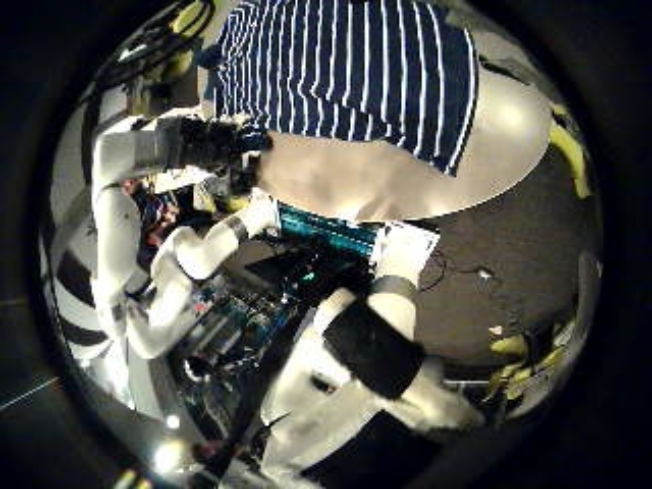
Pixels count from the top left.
Query: what depth is pixel <359, 117> at
Roughly is fine. Use a full sentence.
Result: The camera is separated from pixel <359, 117> by 0.20 meters.
Query: How far does pixel <363, 125> lie from the point of view of this shot? Roughly is fine. Use a full sentence.
Result: Pixel <363, 125> appears at a camera distance of 0.20 meters.
Query: how far is pixel <390, 219> from pixel <424, 200> in real life
Roughly is fine. Use a full sentence.
Result: Pixel <390, 219> lies at a distance from pixel <424, 200> of about 0.07 meters.
Query: What distance separates pixel <390, 219> from the camera? Roughly is fine. Use a full sentence.
Result: The camera sees pixel <390, 219> at a depth of 0.28 meters.
Query: Estimate depth: the table near <420, 180>. Roughly is fine. Use a full sentence.
Result: The distance between the lens and the table near <420, 180> is 0.21 meters.
Query: I'd like the distance from the camera to pixel <245, 237>. Roughly is fine. Use a full sentence.
Result: The camera is separated from pixel <245, 237> by 0.43 meters.
Query: Figure out whether pixel <424, 200> or pixel <300, 235> is nearer the camera. Use a full sentence.
Result: Of pixel <300, 235> and pixel <424, 200>, the camera is closer to pixel <424, 200>.
